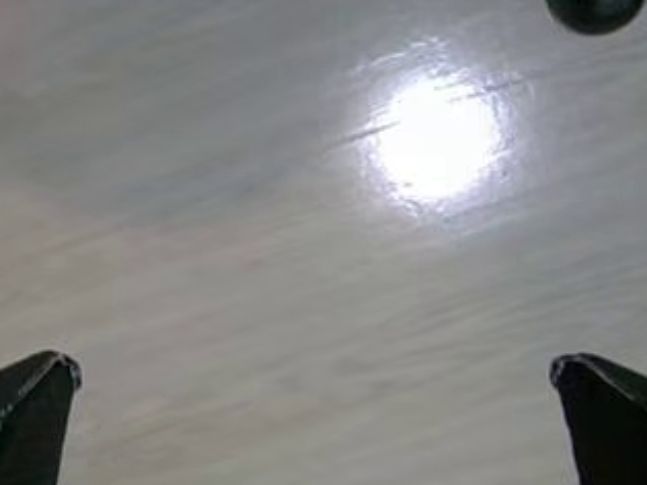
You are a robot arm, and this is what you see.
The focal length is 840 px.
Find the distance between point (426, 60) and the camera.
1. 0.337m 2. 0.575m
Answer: 2
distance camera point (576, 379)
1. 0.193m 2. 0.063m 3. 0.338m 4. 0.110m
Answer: 4
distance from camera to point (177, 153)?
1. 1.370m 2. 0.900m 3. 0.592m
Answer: 3
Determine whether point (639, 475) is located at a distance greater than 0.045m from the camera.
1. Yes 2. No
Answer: 1
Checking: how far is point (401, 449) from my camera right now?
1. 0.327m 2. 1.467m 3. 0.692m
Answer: 3
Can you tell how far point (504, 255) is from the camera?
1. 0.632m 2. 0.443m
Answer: 1
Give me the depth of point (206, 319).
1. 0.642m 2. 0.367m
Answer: 1
